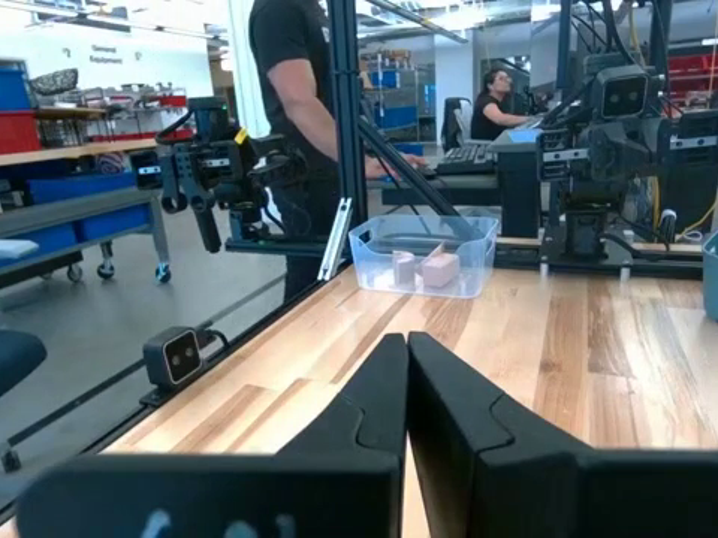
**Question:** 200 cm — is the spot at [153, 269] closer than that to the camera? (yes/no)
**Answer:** No.

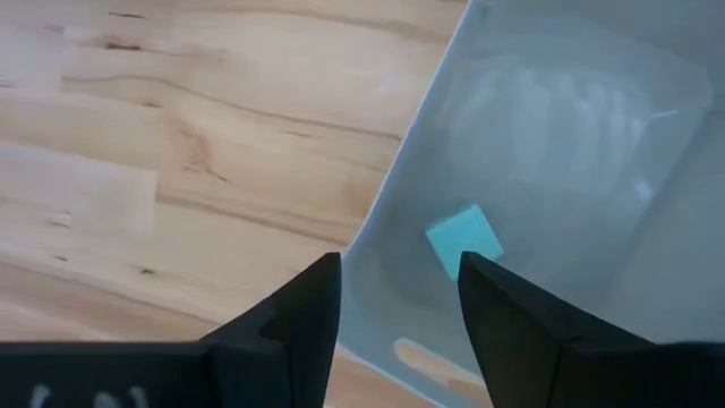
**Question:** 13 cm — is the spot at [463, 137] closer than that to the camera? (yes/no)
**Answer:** No.

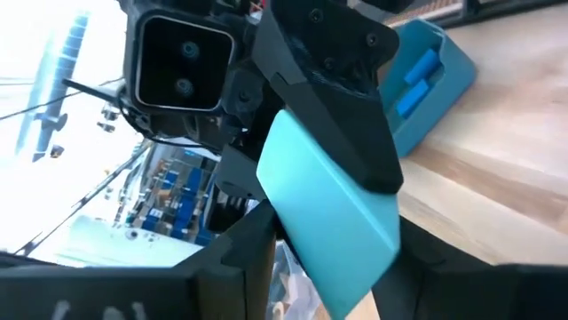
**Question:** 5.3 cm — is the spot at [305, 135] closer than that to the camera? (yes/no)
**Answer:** No.

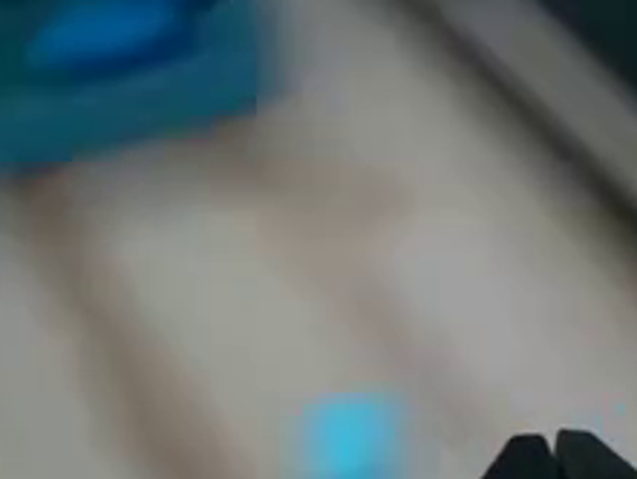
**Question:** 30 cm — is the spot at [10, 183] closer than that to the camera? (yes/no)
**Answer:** No.

